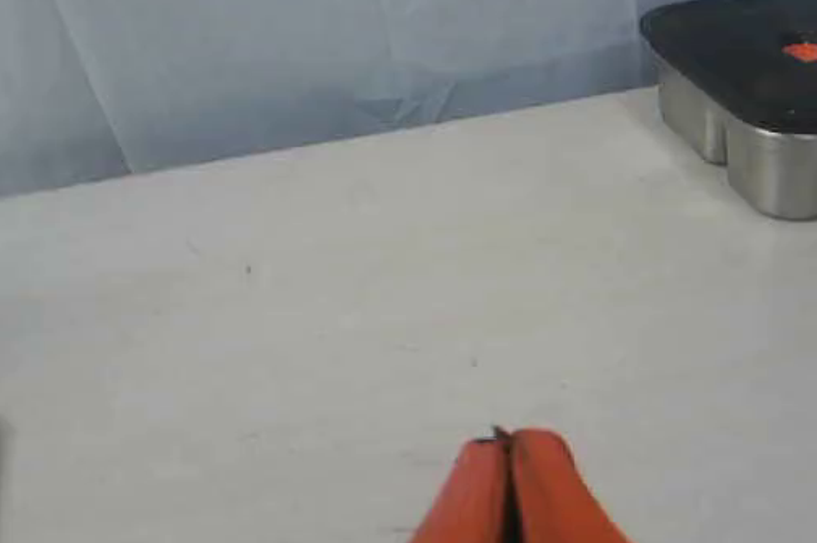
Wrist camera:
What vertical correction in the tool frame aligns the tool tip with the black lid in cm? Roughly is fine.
Up: 1 centimetre.
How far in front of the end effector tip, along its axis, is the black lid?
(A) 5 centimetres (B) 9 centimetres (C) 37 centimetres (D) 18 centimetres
C
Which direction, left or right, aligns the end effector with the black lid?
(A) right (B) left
A
